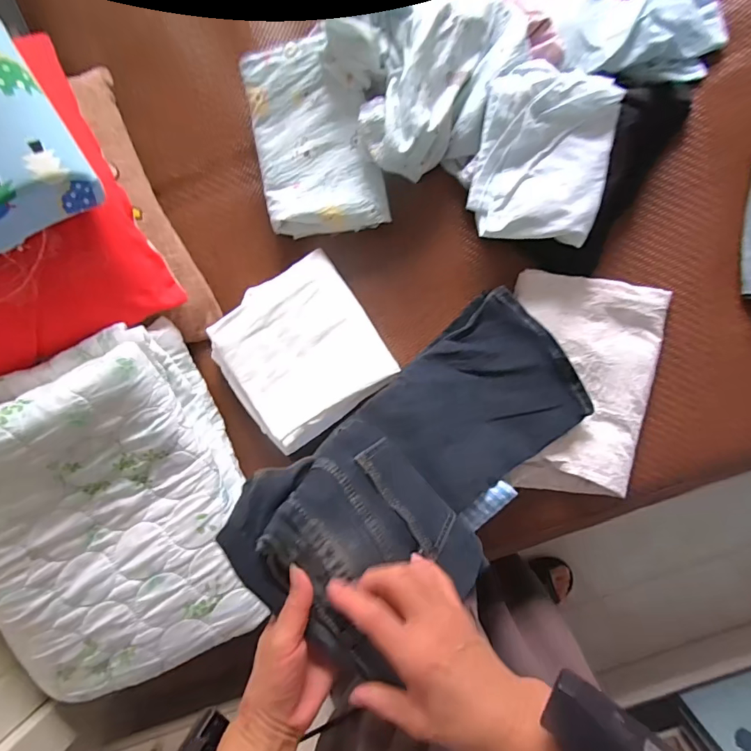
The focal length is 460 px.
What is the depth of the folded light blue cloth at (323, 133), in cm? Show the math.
Edge pixels: (291, 41), (334, 234)
True size ≈ 28.5 cm
Size in pixels = √((334 - 291)² + (234 - 41)²) = 198 px
Depth = focal length × true size / size in pixels = 460 × 28.5 / 198 = 66.2 cm
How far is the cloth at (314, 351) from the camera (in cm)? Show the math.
Edge pixels: (251, 287), (343, 417)
True size ≈ 23.8 cm
Size in pixels = √((343 - 251)² + (417 - 287)²) = 159 px
Depth = focal length × true size / size in pixels = 460 × 23.8 / 159 = 68.9 cm
